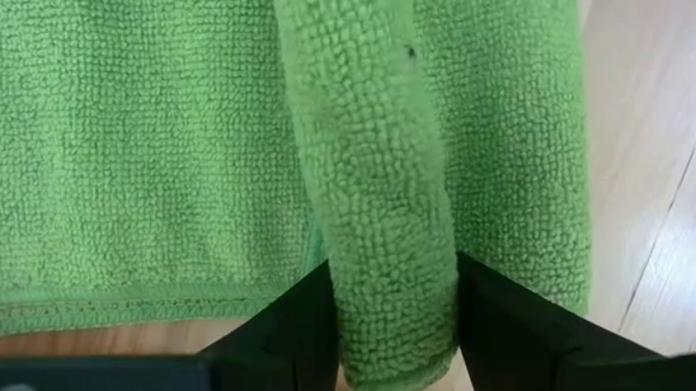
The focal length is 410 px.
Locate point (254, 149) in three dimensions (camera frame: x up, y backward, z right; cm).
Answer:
(1.3, -11.4, -2.6)

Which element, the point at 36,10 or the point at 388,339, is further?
the point at 36,10

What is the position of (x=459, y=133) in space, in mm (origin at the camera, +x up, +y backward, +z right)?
(17, -110, 30)

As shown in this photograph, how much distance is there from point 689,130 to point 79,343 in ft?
0.666

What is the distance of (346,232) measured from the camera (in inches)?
3.36

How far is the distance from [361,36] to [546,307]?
0.205 ft

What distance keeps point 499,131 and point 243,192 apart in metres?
0.071

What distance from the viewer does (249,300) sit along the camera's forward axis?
0.118m

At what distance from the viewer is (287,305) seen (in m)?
0.076

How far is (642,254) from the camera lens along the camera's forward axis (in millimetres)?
133

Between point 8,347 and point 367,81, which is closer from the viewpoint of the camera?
point 367,81

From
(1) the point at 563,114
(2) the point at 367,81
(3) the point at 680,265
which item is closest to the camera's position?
(2) the point at 367,81

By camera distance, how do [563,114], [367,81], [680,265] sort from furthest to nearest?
[680,265] → [563,114] → [367,81]

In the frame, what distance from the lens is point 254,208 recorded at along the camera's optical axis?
11.5 centimetres

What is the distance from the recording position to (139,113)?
0.114 m

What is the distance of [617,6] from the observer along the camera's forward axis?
0.413 feet

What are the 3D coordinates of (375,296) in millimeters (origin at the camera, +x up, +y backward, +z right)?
(-21, -86, 6)

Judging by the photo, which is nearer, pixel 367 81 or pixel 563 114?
pixel 367 81

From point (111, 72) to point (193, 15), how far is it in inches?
1.08

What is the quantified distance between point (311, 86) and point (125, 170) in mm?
64

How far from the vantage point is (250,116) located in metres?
0.113

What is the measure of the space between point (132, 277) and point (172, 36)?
6.8 centimetres

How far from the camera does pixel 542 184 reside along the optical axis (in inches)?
4.13
